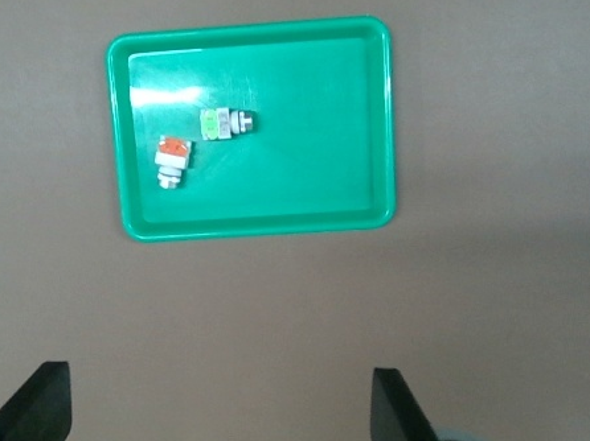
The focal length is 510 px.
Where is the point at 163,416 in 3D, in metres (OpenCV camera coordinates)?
(-0.180, 0.268, 0.695)

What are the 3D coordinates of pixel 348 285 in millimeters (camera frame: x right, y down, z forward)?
(68, 85, 678)

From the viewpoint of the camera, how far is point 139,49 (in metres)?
0.600

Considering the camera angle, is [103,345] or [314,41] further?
[103,345]

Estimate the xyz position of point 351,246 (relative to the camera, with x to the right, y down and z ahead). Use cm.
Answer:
(7.1, 3.3, 66.9)

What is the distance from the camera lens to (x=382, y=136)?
2.070ft

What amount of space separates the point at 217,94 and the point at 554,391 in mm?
596

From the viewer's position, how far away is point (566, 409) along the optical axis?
2.385 ft

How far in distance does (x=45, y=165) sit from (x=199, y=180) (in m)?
0.197

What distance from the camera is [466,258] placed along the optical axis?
681 mm

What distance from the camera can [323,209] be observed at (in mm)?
659

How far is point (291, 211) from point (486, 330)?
303 millimetres

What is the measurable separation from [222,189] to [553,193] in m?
0.420

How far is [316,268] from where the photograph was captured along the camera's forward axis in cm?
67.1

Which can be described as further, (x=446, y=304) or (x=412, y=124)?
(x=446, y=304)

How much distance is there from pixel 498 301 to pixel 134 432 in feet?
1.705

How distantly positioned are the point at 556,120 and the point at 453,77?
0.142 m

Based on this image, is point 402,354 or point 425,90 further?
point 402,354

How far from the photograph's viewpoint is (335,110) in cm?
63.7

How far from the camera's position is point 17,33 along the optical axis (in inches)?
23.43

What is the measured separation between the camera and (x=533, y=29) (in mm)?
636
